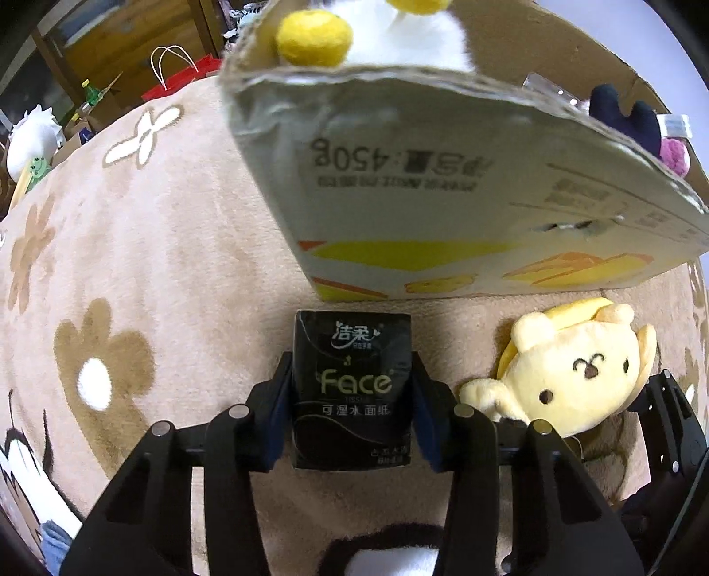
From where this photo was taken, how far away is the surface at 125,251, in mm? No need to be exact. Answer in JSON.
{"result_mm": 125}
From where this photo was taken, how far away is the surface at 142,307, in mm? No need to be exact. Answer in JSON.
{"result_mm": 115}
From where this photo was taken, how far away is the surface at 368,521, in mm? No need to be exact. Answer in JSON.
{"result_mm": 87}
